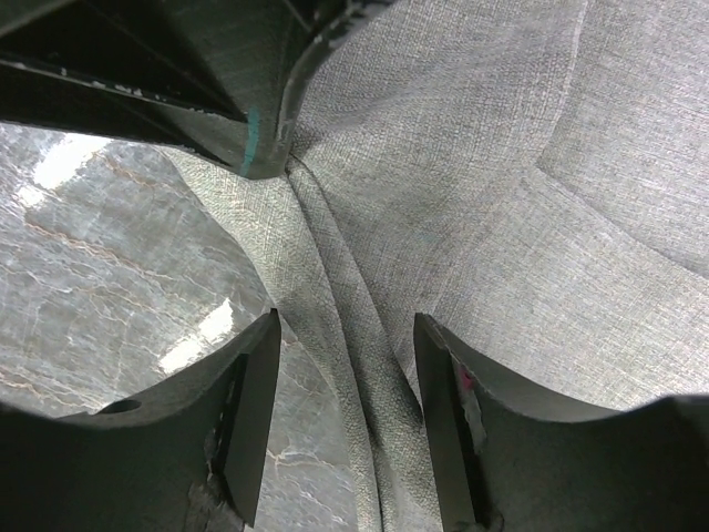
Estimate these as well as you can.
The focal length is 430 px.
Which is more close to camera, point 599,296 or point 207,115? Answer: point 207,115
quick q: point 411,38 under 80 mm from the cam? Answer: No
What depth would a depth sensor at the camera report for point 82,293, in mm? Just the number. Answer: 158
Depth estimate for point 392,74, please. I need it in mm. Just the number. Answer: 146
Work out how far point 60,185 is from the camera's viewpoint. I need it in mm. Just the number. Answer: 147
